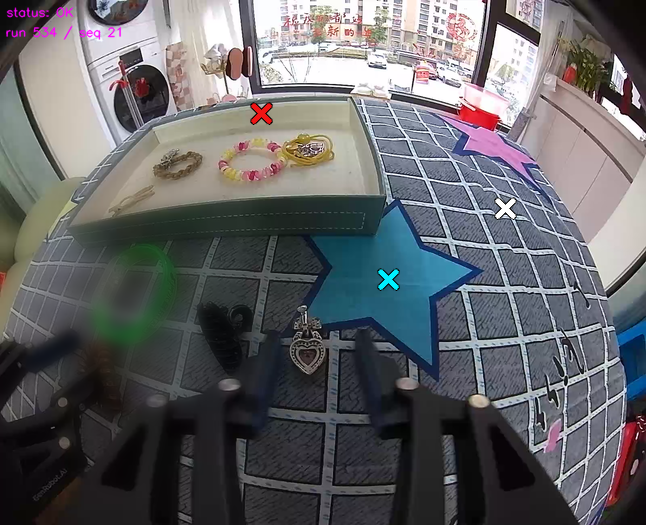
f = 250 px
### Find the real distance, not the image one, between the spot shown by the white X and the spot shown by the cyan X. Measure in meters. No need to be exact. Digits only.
0.16

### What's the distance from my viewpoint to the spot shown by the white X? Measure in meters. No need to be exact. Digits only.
0.19

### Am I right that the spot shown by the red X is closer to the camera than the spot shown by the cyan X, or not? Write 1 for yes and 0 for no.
0

